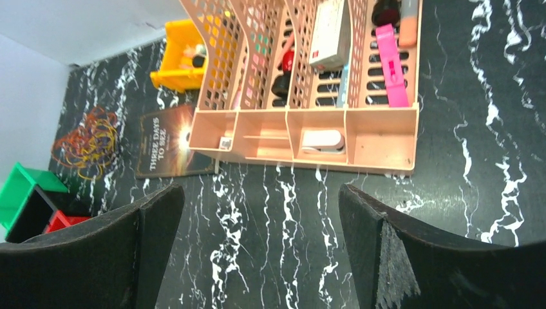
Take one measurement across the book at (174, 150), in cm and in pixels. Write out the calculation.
Physical size ≈ 14.7 cm
Endpoints: (171, 107), (177, 176)
Apparent size = √((177 − 171)² + (176 − 107)²) = 69 px
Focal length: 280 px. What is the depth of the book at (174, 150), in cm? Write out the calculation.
Depth = focal length × physical size / apparent size = 280 × 14.7 / 69 = 59.7 cm
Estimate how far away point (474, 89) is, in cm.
37.4
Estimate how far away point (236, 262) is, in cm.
45.8
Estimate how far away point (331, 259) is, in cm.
39.9
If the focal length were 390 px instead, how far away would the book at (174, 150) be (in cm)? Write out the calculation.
Depth = focal length × physical size / apparent size = 390 × 14.7 / 69 = 83.1 cm
